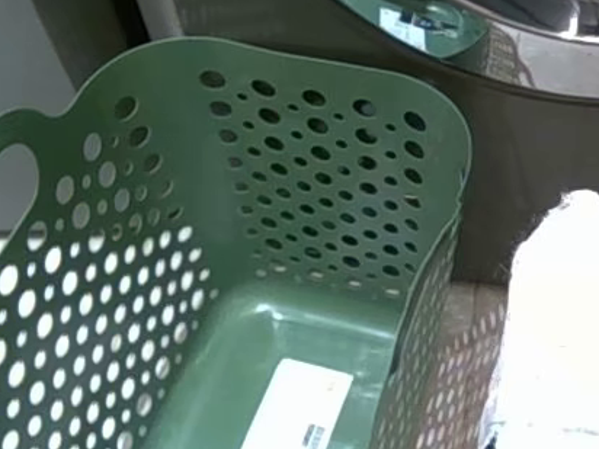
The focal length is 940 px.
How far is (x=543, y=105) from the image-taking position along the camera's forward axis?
0.664 metres

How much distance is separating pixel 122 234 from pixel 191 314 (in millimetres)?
139

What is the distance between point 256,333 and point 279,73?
0.951ft

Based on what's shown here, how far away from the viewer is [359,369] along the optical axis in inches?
33.98

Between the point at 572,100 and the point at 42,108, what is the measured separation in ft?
1.412

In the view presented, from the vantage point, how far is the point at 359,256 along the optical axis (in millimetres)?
834

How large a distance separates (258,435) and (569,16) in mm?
451

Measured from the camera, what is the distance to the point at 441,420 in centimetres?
82.5

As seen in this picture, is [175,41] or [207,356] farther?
[207,356]

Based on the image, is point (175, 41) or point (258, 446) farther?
point (258, 446)

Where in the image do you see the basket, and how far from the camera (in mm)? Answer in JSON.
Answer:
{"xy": [38, 340], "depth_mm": 696}

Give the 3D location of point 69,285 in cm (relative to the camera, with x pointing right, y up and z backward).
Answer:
(-15.6, -4.3, -72.0)

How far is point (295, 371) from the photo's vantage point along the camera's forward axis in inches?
34.37

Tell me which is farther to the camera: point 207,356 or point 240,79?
point 207,356

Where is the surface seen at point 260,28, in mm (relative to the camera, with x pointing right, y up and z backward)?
(-23, 136, -684)

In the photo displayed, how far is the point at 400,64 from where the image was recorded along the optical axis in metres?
0.671

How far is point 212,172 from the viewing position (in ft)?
2.637

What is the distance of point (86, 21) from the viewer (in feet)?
2.518
